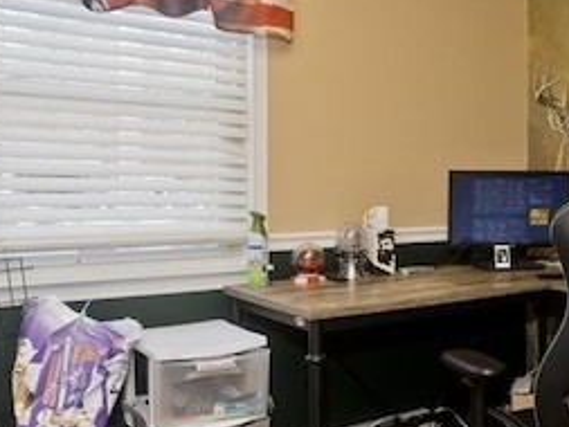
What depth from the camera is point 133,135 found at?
2612 mm

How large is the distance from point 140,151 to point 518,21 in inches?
79.1

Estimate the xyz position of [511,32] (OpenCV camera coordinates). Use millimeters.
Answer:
(1139, -911, 3461)

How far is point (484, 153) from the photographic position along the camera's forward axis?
3377mm

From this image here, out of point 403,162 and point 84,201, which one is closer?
point 84,201

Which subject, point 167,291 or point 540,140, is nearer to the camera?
point 167,291

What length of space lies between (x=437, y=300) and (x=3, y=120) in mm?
1454

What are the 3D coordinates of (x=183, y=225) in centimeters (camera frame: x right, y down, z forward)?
(-34, 5, 268)

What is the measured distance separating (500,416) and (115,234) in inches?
55.7

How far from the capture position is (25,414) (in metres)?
2.13

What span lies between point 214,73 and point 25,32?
61 centimetres

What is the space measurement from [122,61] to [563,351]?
5.85 ft

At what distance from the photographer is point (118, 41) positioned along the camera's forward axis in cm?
258

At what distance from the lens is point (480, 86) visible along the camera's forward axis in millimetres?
3361

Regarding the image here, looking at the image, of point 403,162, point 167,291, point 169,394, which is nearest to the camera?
point 169,394

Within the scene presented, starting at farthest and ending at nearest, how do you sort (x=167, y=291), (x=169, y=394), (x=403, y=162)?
(x=403, y=162) → (x=167, y=291) → (x=169, y=394)

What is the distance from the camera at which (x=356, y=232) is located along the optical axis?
2.90 meters

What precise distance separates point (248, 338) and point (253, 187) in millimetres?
688

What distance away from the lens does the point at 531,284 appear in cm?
249

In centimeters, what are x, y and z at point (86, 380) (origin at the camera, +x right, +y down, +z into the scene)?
(-54, 48, 218)

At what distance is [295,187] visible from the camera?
2876 mm

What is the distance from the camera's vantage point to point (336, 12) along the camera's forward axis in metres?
2.97

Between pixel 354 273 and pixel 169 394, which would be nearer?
pixel 169 394
